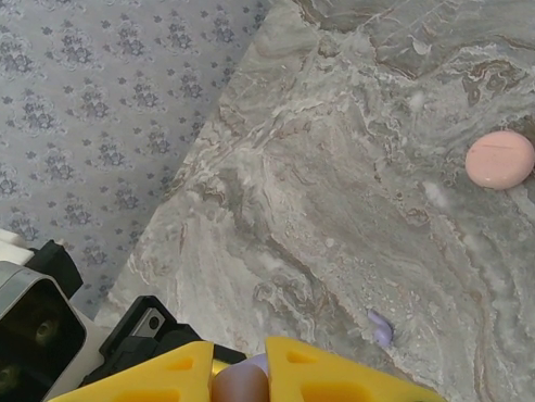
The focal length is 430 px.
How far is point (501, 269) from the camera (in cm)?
32.1
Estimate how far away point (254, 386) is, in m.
0.079
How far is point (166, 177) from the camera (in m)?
0.787
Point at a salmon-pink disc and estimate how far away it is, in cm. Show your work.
Location: (499, 160)
Endpoints: (500, 130), (500, 189)
Apparent span = 189 - 130 = 59 px
True span ≈ 4.9 cm
Depth = focal length * true span / apparent span = 430 * 4.9 / 59 = 35.7 cm
